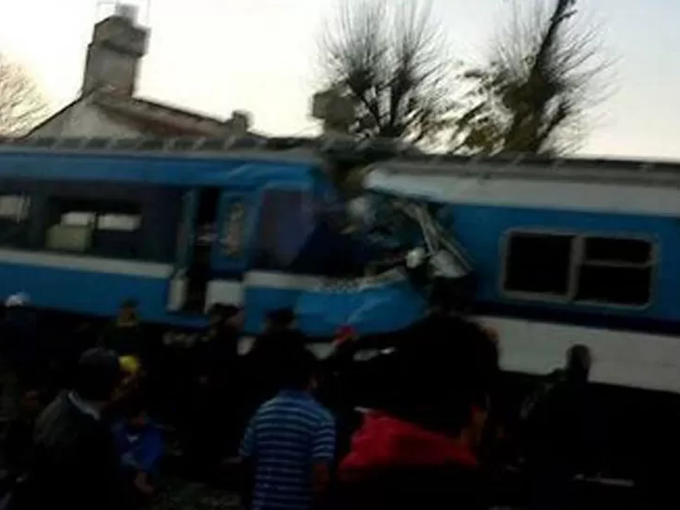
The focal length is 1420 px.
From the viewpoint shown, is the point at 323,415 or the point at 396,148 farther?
the point at 396,148

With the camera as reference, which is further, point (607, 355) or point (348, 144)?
point (348, 144)

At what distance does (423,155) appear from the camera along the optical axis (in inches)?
614

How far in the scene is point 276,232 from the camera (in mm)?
15426

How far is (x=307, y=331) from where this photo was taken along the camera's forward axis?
14373 mm

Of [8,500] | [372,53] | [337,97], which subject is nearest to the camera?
[8,500]

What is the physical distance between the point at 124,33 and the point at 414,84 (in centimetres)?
935

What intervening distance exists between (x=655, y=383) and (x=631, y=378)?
0.75 ft

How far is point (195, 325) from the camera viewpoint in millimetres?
16052

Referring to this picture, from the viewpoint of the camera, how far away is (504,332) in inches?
545

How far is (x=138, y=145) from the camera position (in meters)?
17.4

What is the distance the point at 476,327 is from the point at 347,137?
1300cm

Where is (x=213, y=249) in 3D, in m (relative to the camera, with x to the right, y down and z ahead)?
(-1.43, -0.06, 16.02)

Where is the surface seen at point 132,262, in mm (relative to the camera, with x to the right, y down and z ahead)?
(-2457, 83, 16765)

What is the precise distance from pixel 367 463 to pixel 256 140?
13211 millimetres

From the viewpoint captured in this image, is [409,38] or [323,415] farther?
[409,38]

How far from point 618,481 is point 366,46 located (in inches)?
957

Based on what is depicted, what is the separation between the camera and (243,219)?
15.7m

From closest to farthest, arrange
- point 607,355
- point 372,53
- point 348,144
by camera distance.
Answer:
point 607,355
point 348,144
point 372,53

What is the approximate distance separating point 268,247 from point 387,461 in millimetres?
11908

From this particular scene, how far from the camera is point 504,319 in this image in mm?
13831

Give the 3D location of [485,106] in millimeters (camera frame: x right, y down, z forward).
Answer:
(3341, -3406, 32679)

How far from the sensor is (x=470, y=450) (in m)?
3.66
